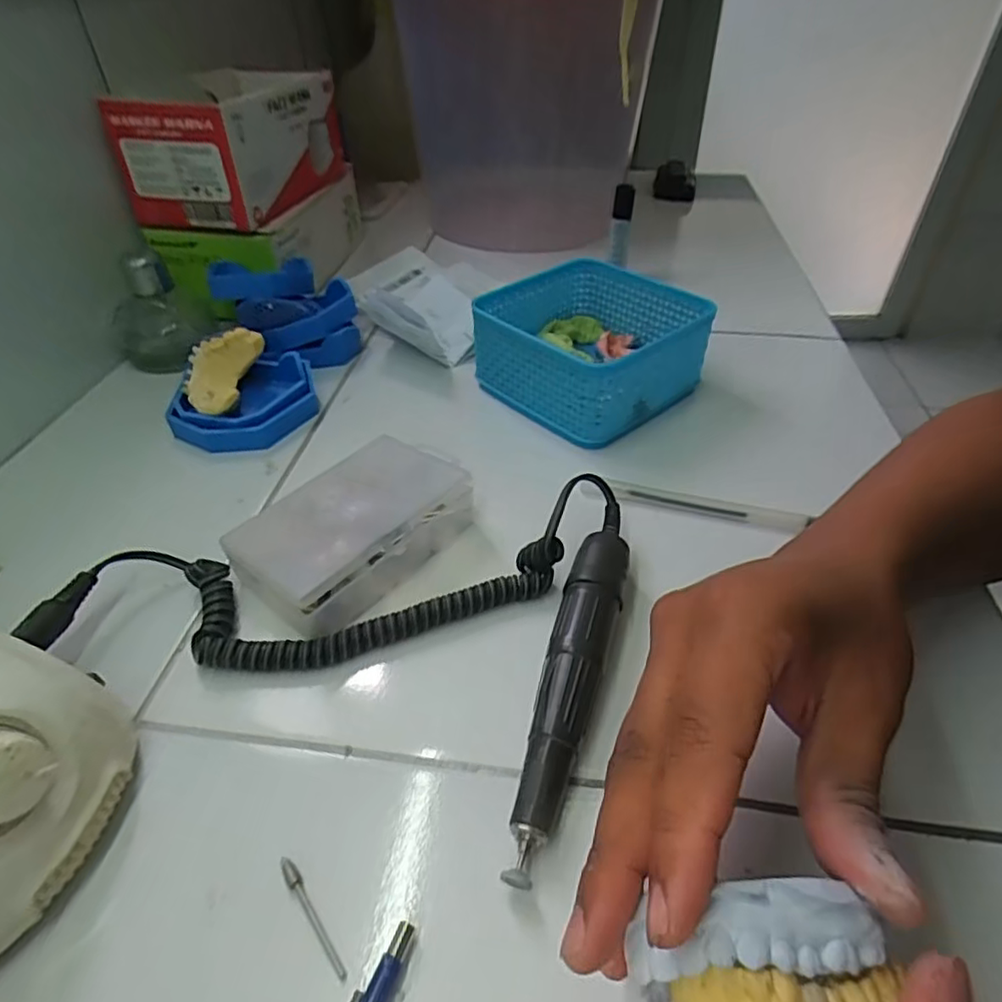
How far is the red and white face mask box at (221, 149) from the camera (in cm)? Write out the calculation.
Opposite edges: (109, 146), (343, 147)
Real size ≈ 20.1 cm
Apparent size = sqrt((343 - 109)^2 + (147 - 146)^2) = 234 px
Focal length ≈ 620 px
Distance from the camera = focal length * real size / apparent size = 620 * 20.1 / 234 = 53.3 cm
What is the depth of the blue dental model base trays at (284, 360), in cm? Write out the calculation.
Opposite edges: (191, 353), (359, 353)
Real size ≈ 12.4 cm
Apparent size = 359 - 191 = 168 px
Distance from the camera = focal length * real size / apparent size = 620 * 12.4 / 168 = 45.8 cm
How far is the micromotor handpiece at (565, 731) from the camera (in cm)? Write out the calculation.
Opposite edges: (611, 532), (514, 886)
Real size ≈ 15.8 cm
Apparent size = sqrt((611 - 514)^2 + (886 - 532)^2) = 367 px
Distance from the camera = focal length * real size / apparent size = 620 * 15.8 / 367 = 26.7 cm
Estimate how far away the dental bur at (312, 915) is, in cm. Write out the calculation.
Opposite edges: (282, 857), (344, 981)
Real size ≈ 4.9 cm
Apparent size = sqrt((344 - 282)^2 + (981 - 857)^2) = 139 px
Distance from the camera = focal length * real size / apparent size = 620 * 4.9 / 139 = 21.9 cm
